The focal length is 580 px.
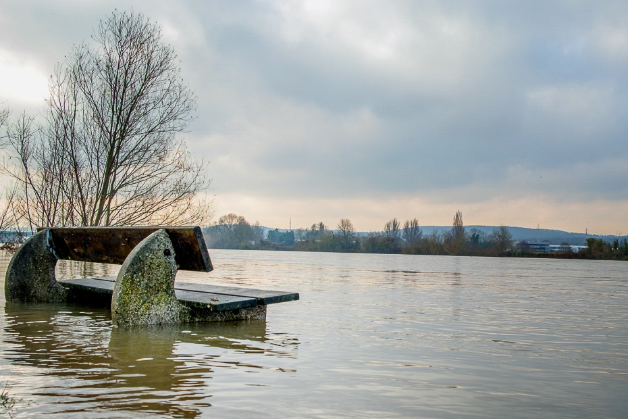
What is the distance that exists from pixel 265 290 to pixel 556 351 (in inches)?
139

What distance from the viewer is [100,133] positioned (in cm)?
1584

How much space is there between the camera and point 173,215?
50.9 feet

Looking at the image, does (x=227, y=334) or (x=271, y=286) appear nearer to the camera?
(x=227, y=334)

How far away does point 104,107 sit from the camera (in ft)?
52.1

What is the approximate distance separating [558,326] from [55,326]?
262 inches

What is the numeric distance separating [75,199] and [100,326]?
31.9 feet

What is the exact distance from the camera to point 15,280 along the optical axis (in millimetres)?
8766

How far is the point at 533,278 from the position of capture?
24.3m

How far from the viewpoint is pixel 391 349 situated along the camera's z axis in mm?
5966

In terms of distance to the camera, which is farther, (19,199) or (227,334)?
(19,199)

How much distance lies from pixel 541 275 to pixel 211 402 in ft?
85.7

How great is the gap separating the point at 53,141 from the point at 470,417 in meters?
14.7

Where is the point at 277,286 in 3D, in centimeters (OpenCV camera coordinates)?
(-90, 194, 1460)

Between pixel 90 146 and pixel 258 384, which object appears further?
pixel 90 146

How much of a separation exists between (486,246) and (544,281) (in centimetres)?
4978

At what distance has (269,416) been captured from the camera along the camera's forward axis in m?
3.44

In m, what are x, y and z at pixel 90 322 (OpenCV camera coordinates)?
(-2.70, 1.37, 7.06)

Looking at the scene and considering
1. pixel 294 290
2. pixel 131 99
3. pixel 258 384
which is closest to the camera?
pixel 258 384

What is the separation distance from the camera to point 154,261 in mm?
6320

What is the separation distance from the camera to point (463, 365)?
518cm

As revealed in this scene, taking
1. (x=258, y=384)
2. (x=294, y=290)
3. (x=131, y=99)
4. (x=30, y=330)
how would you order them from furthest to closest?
(x=131, y=99) > (x=294, y=290) > (x=30, y=330) > (x=258, y=384)

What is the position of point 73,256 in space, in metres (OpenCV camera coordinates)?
(-3.40, 0.66, 8.25)
